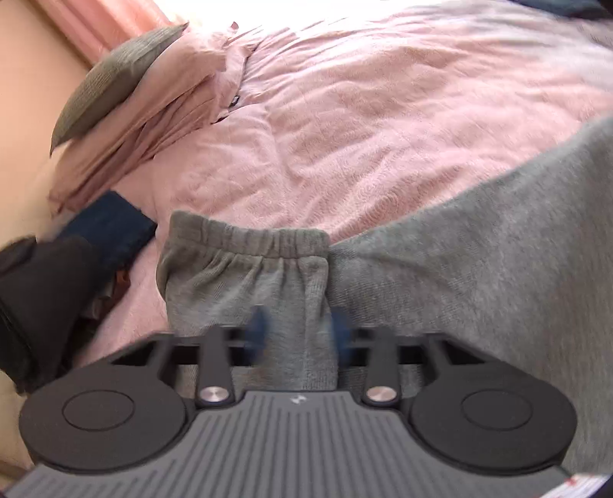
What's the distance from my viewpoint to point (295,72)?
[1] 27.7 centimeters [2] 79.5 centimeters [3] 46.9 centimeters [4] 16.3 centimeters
3
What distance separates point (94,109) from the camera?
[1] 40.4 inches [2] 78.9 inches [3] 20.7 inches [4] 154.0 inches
3
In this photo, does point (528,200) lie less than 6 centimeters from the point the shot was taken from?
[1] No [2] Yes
1
